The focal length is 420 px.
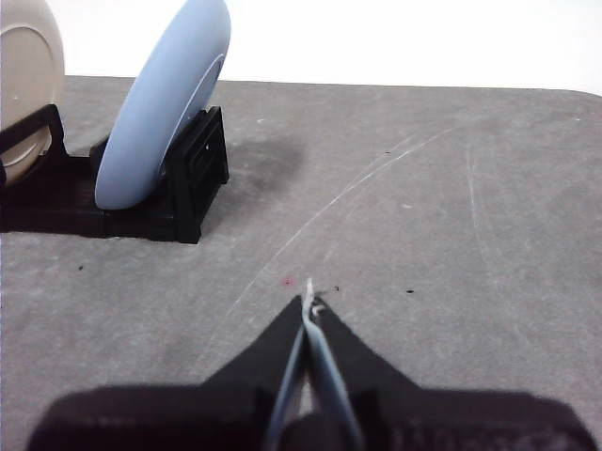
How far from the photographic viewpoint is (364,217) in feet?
1.286

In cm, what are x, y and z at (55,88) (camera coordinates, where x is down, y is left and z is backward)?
(-13.2, 24.6, -41.3)

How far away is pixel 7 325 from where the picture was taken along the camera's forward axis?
0.275 metres

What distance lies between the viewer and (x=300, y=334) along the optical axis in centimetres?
10.4

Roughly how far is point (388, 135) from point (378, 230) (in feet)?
0.726

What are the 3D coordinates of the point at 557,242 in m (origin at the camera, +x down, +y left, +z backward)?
(0.016, -0.211, -0.361)

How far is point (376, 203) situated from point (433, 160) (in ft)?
0.418

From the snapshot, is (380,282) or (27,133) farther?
(27,133)

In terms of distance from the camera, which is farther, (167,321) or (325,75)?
(325,75)

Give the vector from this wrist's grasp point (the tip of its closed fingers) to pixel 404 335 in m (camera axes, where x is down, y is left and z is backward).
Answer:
(0.047, -0.063, -0.141)

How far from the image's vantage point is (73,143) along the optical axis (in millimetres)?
523

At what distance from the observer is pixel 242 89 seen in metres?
0.710

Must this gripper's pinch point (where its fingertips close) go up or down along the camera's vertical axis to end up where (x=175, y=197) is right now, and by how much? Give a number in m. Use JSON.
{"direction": "up", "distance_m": 0.047}

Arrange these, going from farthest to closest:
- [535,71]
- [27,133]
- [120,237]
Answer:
[535,71]
[27,133]
[120,237]

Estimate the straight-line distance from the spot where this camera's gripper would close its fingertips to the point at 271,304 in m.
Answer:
0.167

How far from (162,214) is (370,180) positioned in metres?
0.215

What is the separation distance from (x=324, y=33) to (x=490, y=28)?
0.269 meters

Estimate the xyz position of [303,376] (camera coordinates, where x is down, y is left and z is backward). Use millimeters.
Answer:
(42, 1, -118)

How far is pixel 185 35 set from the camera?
26.5cm

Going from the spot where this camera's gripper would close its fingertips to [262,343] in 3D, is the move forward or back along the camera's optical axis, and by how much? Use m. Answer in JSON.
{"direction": "back", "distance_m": 0.038}

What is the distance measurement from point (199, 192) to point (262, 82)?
0.446 m

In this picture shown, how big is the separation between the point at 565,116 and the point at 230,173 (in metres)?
0.496

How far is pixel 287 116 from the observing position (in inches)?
23.85

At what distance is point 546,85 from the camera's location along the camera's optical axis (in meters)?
0.729

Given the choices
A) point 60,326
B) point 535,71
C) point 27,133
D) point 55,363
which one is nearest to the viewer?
point 55,363

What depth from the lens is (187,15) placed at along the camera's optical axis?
268 millimetres

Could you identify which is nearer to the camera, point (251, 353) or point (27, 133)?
point (251, 353)
